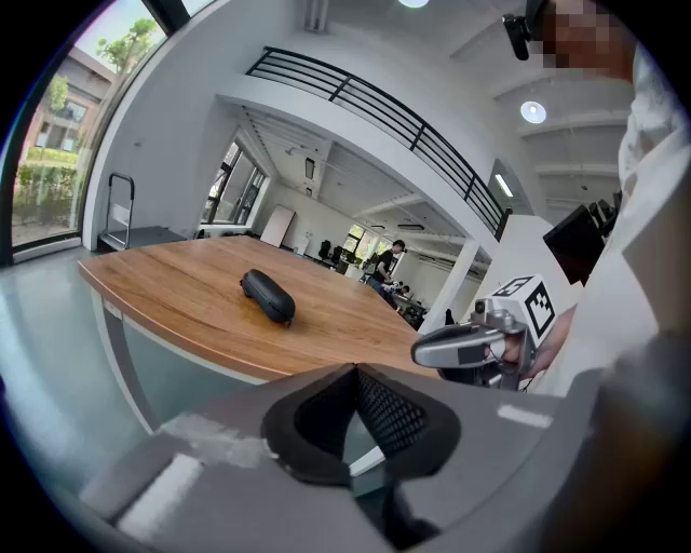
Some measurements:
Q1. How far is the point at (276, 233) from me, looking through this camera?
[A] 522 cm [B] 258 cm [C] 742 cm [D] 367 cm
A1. A

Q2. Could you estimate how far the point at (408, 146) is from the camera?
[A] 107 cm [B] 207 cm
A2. B

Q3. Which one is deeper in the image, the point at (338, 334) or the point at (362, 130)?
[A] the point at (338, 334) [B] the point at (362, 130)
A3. B

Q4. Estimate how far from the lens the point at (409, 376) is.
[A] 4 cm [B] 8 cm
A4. B

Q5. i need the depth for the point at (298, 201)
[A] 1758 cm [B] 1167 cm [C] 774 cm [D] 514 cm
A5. D

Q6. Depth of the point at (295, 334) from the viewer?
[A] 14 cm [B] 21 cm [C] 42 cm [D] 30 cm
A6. D

